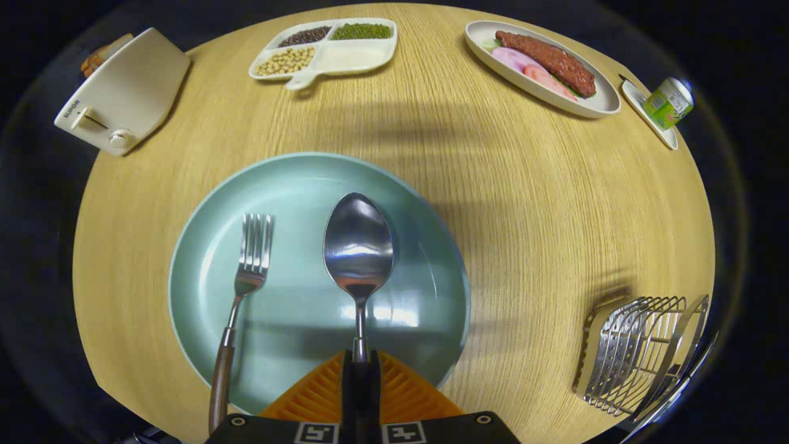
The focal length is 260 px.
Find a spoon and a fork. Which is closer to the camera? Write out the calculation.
Spoon: pixel (357, 235), depth ≈ 15.3 cm
Fork: pixel (257, 223), depth ≈ 18.6 cm
Depths: 15.3 < 18.6
Answer: spoon
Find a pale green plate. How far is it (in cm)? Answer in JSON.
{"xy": [296, 315], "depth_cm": 18.0}
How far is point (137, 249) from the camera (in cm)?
21.5
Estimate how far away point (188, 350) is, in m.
0.155
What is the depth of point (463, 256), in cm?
17.8
